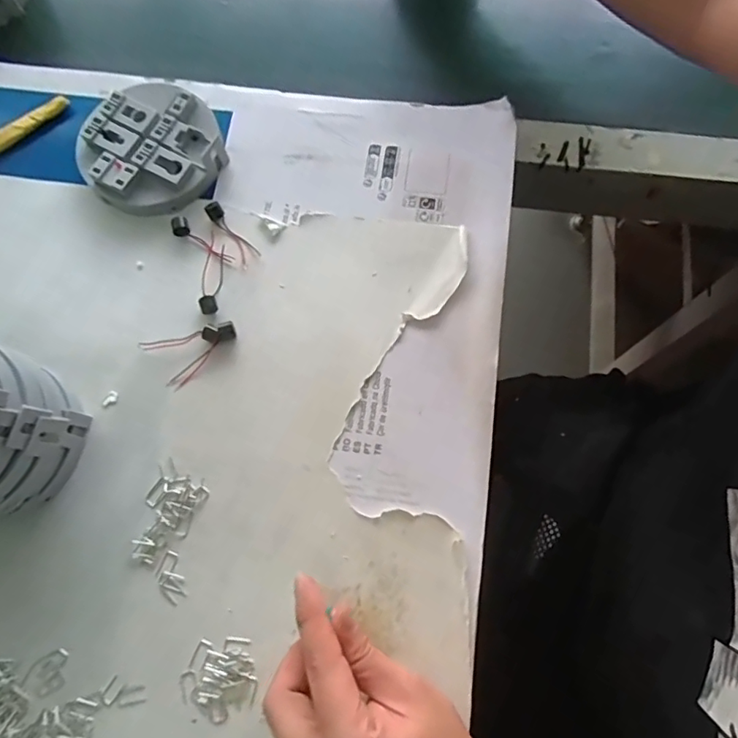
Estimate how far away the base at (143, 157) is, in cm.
40.4
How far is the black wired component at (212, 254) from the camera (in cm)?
38.4
